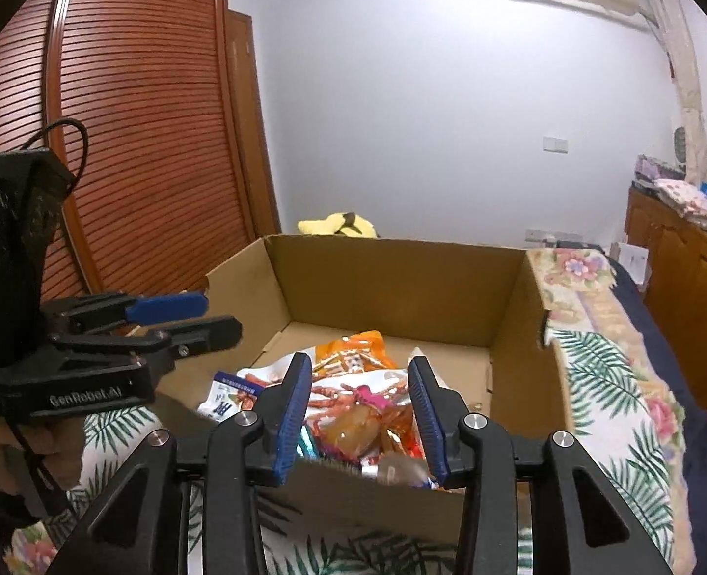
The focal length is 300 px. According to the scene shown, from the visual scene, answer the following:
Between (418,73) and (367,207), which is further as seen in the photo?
(367,207)

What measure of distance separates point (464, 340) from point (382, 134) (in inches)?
69.57

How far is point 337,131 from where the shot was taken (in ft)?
6.026

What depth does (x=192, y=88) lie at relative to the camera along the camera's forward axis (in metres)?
0.766

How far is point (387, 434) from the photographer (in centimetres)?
21.5

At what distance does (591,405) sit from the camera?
216 millimetres

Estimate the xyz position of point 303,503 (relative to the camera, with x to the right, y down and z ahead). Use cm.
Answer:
(-3.7, 15.8, 17.9)

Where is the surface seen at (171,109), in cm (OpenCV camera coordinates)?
(-58.8, -56.6, 71.6)

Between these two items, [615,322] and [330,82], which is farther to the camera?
[330,82]

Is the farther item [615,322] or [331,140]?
[331,140]

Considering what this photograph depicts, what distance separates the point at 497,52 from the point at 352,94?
97.0 cm

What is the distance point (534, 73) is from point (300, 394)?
2.027 metres

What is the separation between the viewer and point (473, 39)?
1231 mm

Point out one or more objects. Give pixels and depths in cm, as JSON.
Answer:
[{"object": "open cardboard box", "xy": [392, 282], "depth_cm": 32.7}, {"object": "louvred wardrobe door", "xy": [146, 130], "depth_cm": 65.1}, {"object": "orange packet", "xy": [355, 346], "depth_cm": 32.8}, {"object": "leaf-print bedspread", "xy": [608, 381], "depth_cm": 23.3}, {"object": "yellow plush toy", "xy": [338, 223], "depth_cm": 102.5}]

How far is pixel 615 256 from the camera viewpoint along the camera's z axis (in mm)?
1323

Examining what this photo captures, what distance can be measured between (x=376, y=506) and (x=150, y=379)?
0.396ft

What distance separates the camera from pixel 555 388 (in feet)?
0.411

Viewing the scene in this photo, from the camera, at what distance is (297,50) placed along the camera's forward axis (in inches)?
62.45
